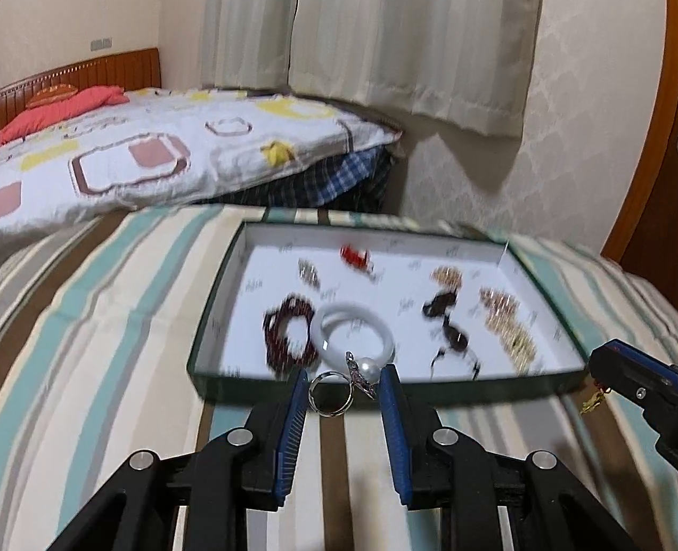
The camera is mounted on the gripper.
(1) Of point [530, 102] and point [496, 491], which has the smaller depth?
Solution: point [496, 491]
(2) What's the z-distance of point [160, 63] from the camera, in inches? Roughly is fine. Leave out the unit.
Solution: 74
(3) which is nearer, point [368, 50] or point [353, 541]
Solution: point [353, 541]
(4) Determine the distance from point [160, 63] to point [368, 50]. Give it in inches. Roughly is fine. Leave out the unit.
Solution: 82
